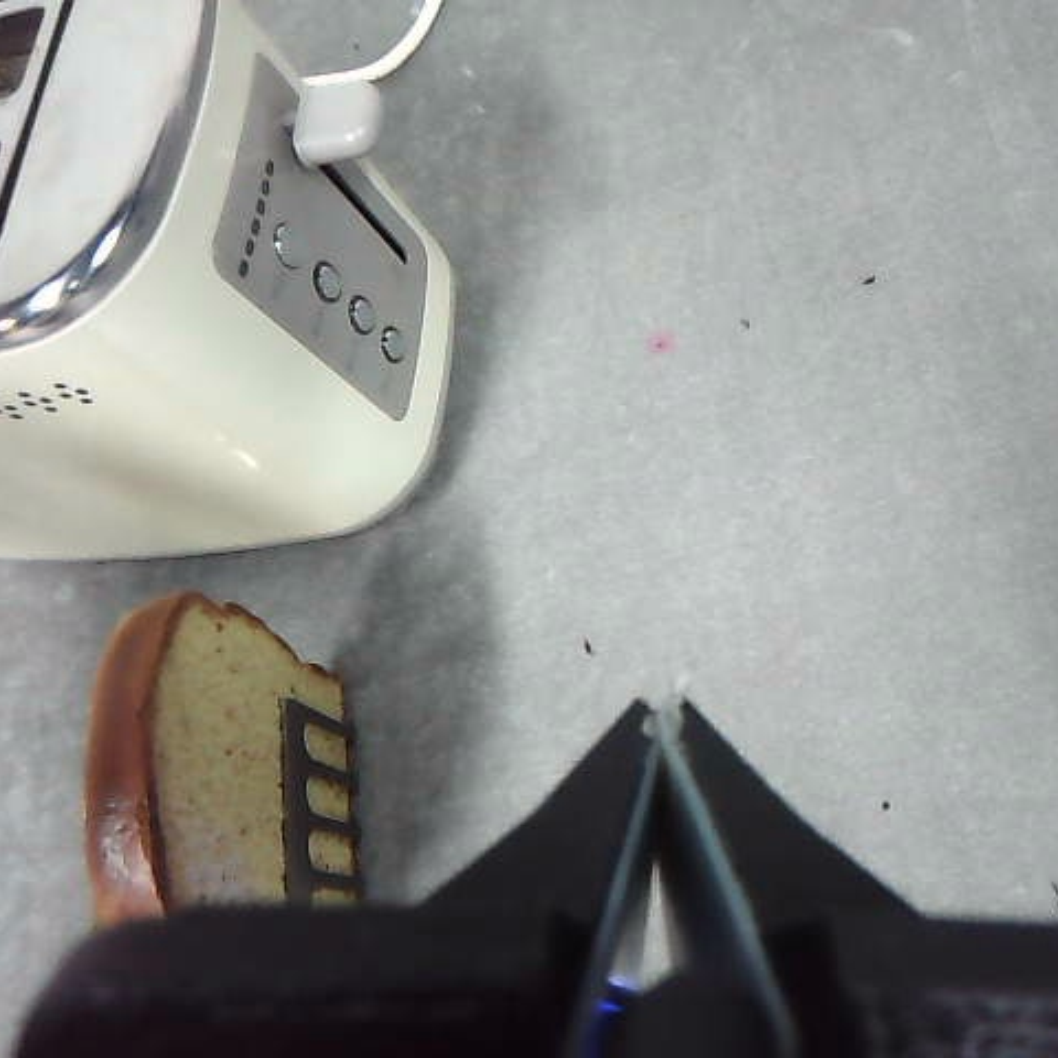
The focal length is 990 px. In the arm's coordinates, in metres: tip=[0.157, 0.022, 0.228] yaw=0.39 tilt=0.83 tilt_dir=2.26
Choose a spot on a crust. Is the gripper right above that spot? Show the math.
Crust: pixel (120, 836)
Where the gripper would land: (868, 862)
Gap right in the picture ≈ -0.173 m
Gap up in the picture ≈ -0.002 m
Picture right, in the arm's axes = (cos(yaw), sin(yaw)) = (cos(0.39), sin(0.39)) = (0.925, 0.380)
Picture up, in the arm's axes = (-sin(yaw), cos(yaw)) = (-0.380, 0.925)
Move = gap right × picture right + gap up × picture up = -0.173 × (0.925, 0.380) + (-0.002) × (-0.380, 0.925) = (-0.159, -0.068) m
Goal = tip + move = (0.157, 0.022) + (-0.159, -0.068) = (-0.002, -0.046) m
Distance to move = √((-0.159)² + (-0.068)²) = 0.173 m
Lined up (within 0.02 m)? 0.173 ≥ 0.02, so no
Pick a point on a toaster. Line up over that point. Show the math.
Toaster: pixel (203, 318)
Where the gripper would land: (868, 862)
Gap right in the picture ≈ -0.166 m
Gap up in the picture ≈ 0.141 m
Picture right, in the arm's axes = (cos(yaw), sin(yaw)) = (cos(0.39), sin(0.39)) = (0.925, 0.380)
Picture up, in the arm's axes = (-sin(yaw), cos(yaw)) = (-0.380, 0.925)
Move = gap right × picture right + gap up × picture up = -0.166 × (0.925, 0.380) + 0.141 × (-0.380, 0.925) = (-0.207, 0.067) m
Goal = tip + move = (0.157, 0.022) + (-0.207, 0.067) = (-0.050, 0.089) m
Distance to move = √((-0.207)² + 0.067²) = 0.218 m
Already lined up (within 0.02 m)? 0.218 ≥ 0.02, so no
